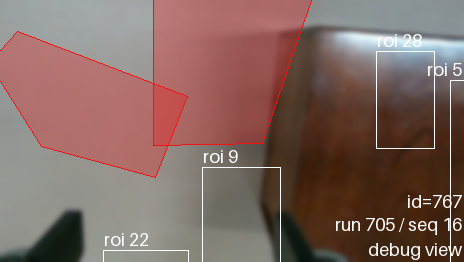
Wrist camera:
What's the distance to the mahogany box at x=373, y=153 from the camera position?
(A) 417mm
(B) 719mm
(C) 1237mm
A

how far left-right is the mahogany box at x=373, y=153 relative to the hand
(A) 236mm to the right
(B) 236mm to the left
A

